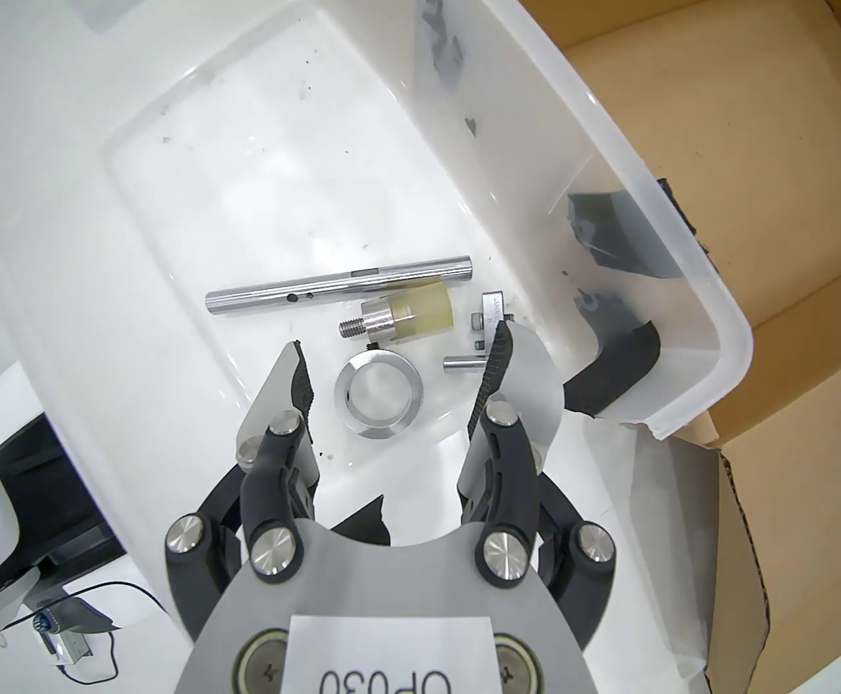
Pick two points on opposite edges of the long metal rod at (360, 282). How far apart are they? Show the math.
Real span ≈ 16.2 cm
Edge pixels: (205, 305), (471, 267)
Apparent span = √((471 − 205)² + (305 − 267)²) = 269 px
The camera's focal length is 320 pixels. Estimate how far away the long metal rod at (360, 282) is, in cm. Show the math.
Distance from the camera = focal length × real span / apparent span = 320 × 16.2 / 269 = 19.3 cm
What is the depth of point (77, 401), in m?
0.20
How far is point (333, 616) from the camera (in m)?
0.05
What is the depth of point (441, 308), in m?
0.18
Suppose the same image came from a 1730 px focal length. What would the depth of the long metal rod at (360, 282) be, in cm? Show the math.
Distance from the camera = focal length × real span / apparent span = 1730 × 16.2 / 269 = 104.2 cm
